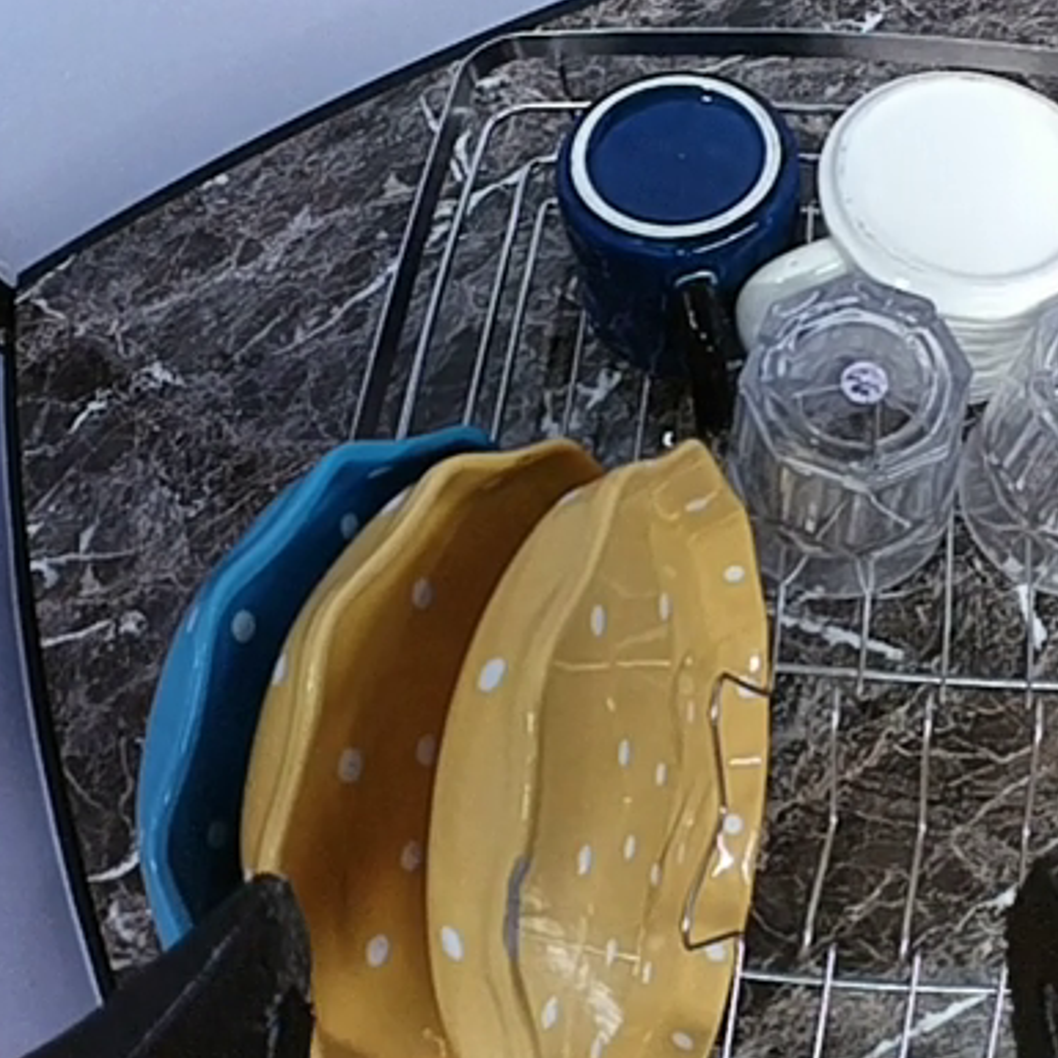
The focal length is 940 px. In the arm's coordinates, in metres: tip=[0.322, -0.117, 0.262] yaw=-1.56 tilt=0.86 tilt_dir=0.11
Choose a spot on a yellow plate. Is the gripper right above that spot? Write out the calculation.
Yellow plate: at (647, 856)
Where the gripper would land: (736, 863)
Offset right in the picture ≈ -0.023 m
Offset up in the picture ≈ 0.004 m
Picture right, in the arm's axes = (cos(yaw), sin(yaw)) = (cos(-1.56), sin(-1.56)) = (0.011, -1.000)
Picture up, in the arm's axes = (-sin(yaw), cos(yaw)) = (1.000, 0.011)
Move = offset right × picture right + offset up × picture up = -0.023 × (0.011, -1.000) + 0.004 × (1.000, 0.011) = (0.004, 0.023) m
New position = tip + move = (0.322, -0.117) + (0.004, 0.023) = (0.326, -0.094) m
Length of the move = √(0.004² + 0.023²) = 0.023 m
Lined up (within 0.02 m)? 0.023 ≥ 0.02, so no
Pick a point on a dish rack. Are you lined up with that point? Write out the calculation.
Dish rack: at (971, 724)
Where the gripper would land: (736, 863)
Offset right in the picture ≈ 0.088 m
Offset up in the picture ≈ 0.044 m
Picture right, in the arm's axes = (cos(yaw), sin(yaw)) = (cos(-1.56), sin(-1.56)) = (0.011, -1.000)
Picture up, in the arm's axes = (-sin(yaw), cos(yaw)) = (1.000, 0.011)
Move = offset right × picture right + offset up × picture up = 0.088 × (0.011, -1.000) + 0.044 × (1.000, 0.011) = (0.045, -0.088) m
New position = tip + move = (0.322, -0.117) + (0.045, -0.088) = (0.367, -0.205) m
Length of the move = √(0.045² + (-0.088)²) = 0.099 m
Lined up (within 0.02 m)? 0.099 ≥ 0.02, so no
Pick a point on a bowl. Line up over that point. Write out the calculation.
Bowl: at (243, 608)
Where the gripper would land: (736, 863)
Offset right in the picture ≈ -0.091 m
Offset up in the picture ≈ 0.052 m
Picture right, in the arm's axes = (cos(yaw), sin(yaw)) = (cos(-1.56), sin(-1.56)) = (0.011, -1.000)
Picture up, in the arm's axes = (-sin(yaw), cos(yaw)) = (1.000, 0.011)
Move = offset right × picture right + offset up × picture up = -0.091 × (0.011, -1.000) + 0.052 × (1.000, 0.011) = (0.051, 0.092) m
New position = tip + move = (0.322, -0.117) + (0.051, 0.092) = (0.373, -0.025) m
Length of the move = √(0.051² + 0.092²) = 0.105 m
Lined up to begin with (within 0.02 m)? 0.105 ≥ 0.02, so no
